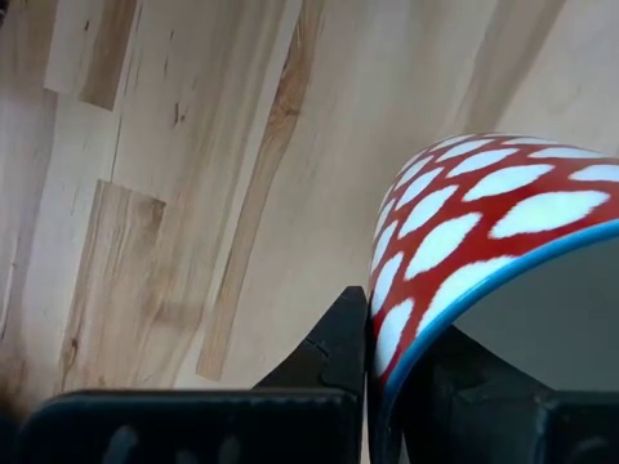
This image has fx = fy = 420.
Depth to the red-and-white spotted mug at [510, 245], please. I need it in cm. 6.1
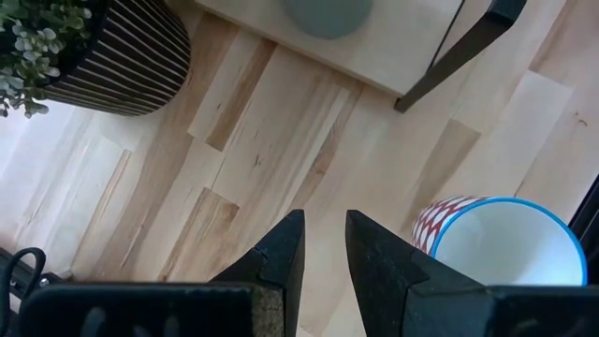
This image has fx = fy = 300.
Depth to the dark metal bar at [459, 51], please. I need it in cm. 14.0
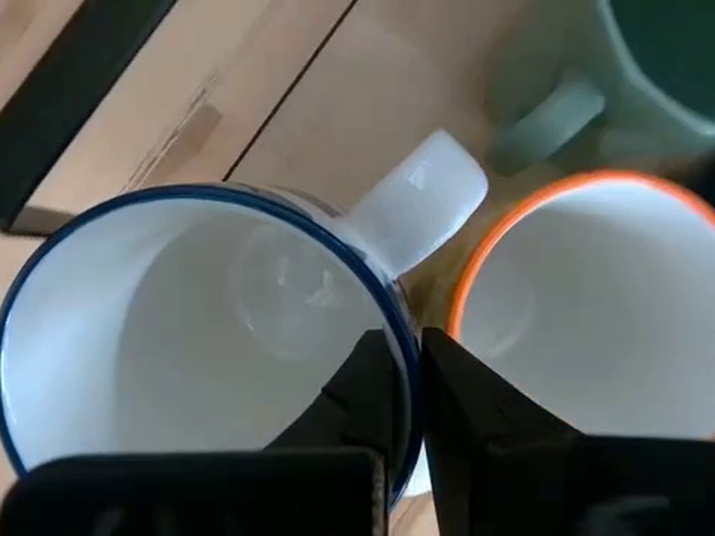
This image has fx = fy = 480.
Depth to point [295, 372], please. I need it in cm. 13.9
